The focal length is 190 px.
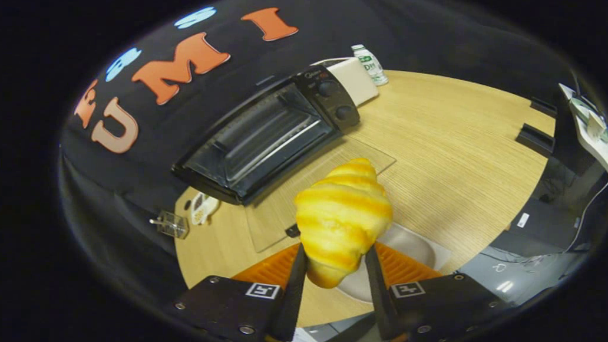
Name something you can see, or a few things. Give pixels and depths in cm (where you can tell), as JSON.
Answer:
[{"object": "clear plastic container", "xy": [171, 224]}, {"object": "small white dish", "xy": [202, 207], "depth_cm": 55.2}, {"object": "small white bottle", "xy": [369, 64], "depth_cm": 42.4}, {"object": "wooden table", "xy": [456, 137], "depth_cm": 24.7}]

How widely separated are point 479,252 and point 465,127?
9.76 inches

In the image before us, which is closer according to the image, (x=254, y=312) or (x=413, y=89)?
(x=254, y=312)

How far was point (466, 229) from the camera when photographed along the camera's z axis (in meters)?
0.164

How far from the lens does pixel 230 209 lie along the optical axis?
465mm

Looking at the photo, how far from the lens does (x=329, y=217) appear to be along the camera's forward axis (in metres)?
0.124

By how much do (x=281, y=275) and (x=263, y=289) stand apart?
25 millimetres

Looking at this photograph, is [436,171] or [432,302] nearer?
[432,302]

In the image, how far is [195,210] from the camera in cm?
57.5

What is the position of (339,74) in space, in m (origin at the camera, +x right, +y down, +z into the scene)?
(0.070, -0.255, 0.386)

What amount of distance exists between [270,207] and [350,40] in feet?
3.010

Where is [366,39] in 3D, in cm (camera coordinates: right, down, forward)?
(26.7, -76.2, 70.0)

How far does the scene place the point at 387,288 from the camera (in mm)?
71

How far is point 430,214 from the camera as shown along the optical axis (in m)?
0.208

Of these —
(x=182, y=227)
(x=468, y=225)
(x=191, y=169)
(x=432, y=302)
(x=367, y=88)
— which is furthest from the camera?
(x=182, y=227)

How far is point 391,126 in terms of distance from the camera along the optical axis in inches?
13.46

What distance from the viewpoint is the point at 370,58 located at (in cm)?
41.3

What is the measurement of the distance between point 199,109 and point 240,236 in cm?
64.8
